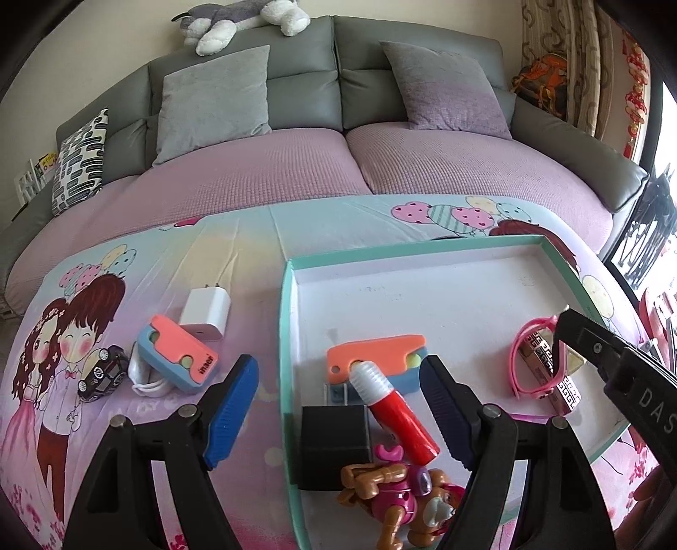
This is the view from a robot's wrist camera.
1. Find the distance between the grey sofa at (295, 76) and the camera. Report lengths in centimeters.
about 67.9 cm
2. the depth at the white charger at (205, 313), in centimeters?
about 20.1 cm
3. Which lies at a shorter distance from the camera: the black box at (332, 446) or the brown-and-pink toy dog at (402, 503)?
the brown-and-pink toy dog
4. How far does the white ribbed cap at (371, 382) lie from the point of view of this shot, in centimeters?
about 14.2 cm
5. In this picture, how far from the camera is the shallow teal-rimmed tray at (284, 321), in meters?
about 0.188 m
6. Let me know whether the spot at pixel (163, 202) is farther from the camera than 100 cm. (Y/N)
N
